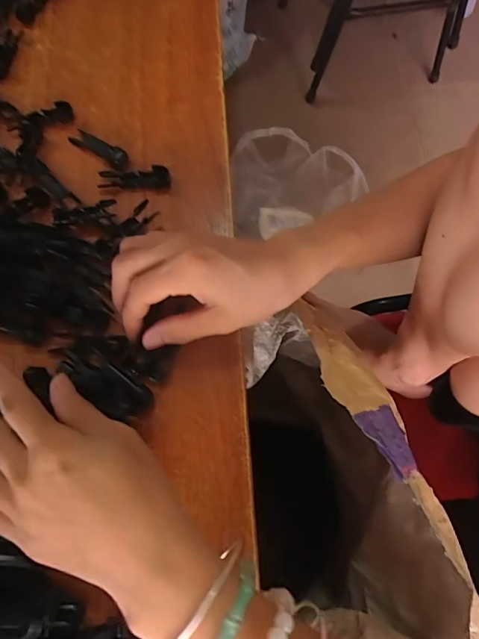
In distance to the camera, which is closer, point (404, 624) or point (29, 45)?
point (404, 624)

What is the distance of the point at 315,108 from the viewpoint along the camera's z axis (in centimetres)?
110.2

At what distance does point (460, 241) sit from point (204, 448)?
7.67 inches

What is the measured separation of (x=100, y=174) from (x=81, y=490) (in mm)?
243

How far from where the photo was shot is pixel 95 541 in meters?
0.20

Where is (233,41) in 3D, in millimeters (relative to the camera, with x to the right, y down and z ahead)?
(-14, -705, 1055)

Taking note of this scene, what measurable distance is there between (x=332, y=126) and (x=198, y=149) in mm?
887

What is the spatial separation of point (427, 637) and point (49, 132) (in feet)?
1.66

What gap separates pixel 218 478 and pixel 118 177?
24.0 cm

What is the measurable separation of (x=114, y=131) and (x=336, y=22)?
843 mm

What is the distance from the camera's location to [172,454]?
271mm

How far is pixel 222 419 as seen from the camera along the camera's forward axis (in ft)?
0.91

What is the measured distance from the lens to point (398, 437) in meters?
0.30

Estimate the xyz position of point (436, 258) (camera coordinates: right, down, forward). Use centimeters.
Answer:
(12.3, -3.8, 25.8)

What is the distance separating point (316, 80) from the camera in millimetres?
1107

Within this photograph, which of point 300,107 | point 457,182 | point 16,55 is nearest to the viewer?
point 457,182

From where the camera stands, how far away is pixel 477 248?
208 millimetres

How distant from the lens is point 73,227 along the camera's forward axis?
0.32 metres

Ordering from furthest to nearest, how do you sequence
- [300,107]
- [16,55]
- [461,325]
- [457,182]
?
[300,107] → [16,55] → [461,325] → [457,182]

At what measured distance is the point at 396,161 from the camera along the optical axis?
1.14 metres

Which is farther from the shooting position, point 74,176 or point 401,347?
point 401,347

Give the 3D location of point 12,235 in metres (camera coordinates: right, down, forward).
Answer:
(-0.165, -0.061, 0.302)

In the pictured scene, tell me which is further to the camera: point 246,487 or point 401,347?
point 401,347
